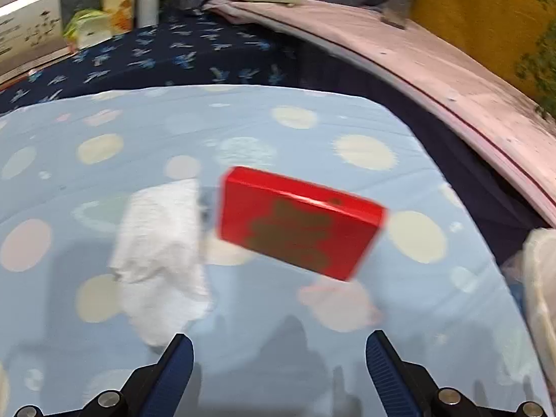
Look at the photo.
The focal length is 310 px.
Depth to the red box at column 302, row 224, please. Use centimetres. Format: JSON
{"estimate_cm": 17.1}

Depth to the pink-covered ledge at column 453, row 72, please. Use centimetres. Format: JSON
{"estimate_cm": 50.8}

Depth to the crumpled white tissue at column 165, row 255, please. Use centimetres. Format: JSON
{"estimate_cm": 16.6}

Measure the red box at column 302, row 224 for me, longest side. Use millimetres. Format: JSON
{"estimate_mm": 88}

